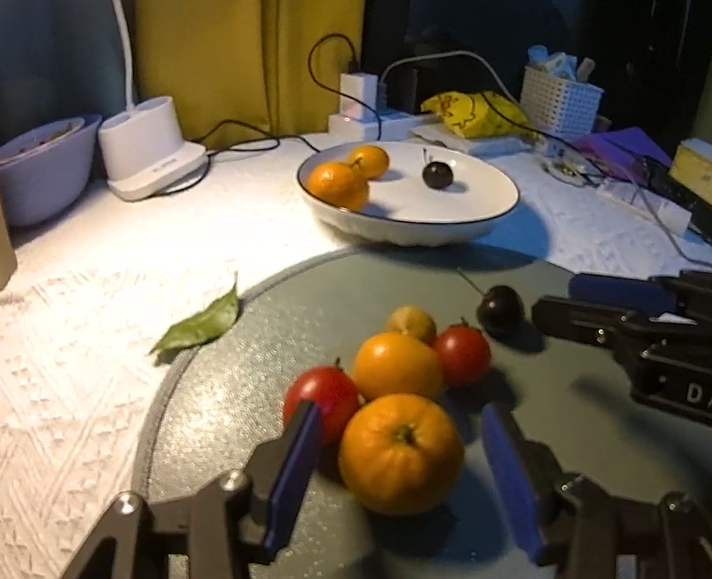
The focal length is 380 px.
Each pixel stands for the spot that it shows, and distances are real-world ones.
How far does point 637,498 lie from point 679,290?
10.1cm

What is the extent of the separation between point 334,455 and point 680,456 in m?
0.179

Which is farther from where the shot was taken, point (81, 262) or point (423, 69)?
point (423, 69)

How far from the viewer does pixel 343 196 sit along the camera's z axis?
0.252 metres

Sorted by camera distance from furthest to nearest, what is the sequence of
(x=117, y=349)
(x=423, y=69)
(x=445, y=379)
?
(x=423, y=69), (x=117, y=349), (x=445, y=379)

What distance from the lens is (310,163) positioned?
0.306 meters

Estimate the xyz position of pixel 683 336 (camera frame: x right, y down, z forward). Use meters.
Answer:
(0.107, 0.014, 0.088)

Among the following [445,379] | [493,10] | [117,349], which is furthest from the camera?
[493,10]

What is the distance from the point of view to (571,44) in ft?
2.146

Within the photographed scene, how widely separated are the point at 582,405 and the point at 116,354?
24.8 centimetres

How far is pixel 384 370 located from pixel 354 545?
69 mm

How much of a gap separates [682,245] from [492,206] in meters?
0.250

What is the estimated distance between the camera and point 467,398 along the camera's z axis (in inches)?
6.39

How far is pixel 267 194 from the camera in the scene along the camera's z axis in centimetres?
32.1

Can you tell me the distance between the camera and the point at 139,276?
226 millimetres

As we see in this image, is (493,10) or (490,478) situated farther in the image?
(493,10)

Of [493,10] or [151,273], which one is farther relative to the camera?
[493,10]

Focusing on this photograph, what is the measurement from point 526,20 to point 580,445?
80.3cm

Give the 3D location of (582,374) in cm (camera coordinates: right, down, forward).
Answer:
(12.2, 4.5, 17.2)

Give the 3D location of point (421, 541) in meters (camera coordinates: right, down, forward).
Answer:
(0.022, 0.091, 0.112)

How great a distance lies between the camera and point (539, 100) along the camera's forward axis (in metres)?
0.467

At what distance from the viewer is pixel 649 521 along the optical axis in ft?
0.166

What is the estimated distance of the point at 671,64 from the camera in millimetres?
591
